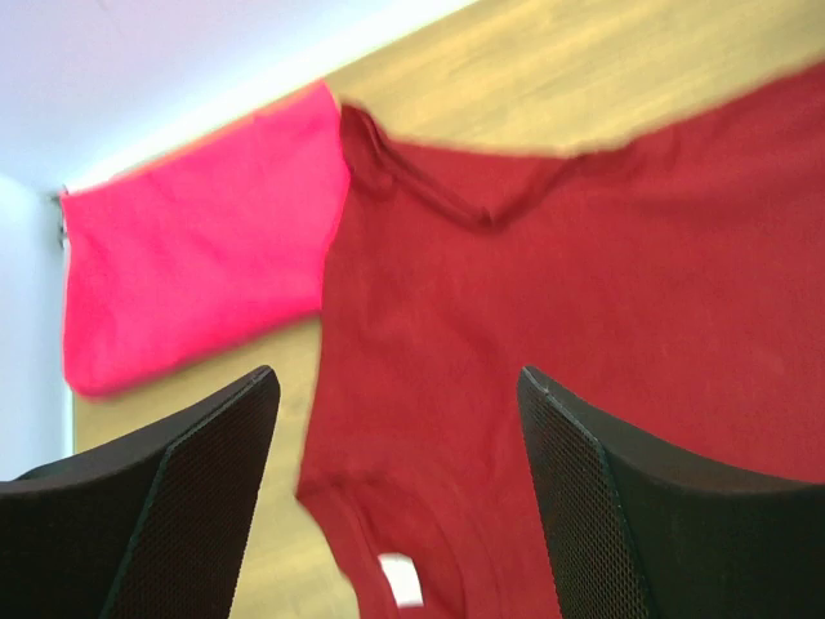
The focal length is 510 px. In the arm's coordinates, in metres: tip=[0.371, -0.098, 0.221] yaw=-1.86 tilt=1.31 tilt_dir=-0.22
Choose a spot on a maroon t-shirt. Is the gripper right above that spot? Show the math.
Maroon t-shirt: pixel (651, 270)
Spot straight below the gripper: (489, 466)
Error right in the picture ≈ 0.118 m
Error up in the picture ≈ 0.122 m
Picture right, in the arm's axes = (cos(yaw), sin(yaw)) = (cos(-1.86), sin(-1.86)) = (-0.285, -0.958)
Picture up, in the arm's axes = (-sin(yaw), cos(yaw)) = (0.958, -0.285)
Move = error right × picture right + error up × picture up = 0.118 × (-0.285, -0.958) + 0.122 × (0.958, -0.285) = (0.083, -0.148) m
Target = tip + move = (0.371, -0.098) + (0.083, -0.148) = (0.454, -0.246) m
Length of the move = √(0.083² + (-0.148)²) = 0.170 m
Lined up (within 0.02 m)? 0.170 ≥ 0.02, so no
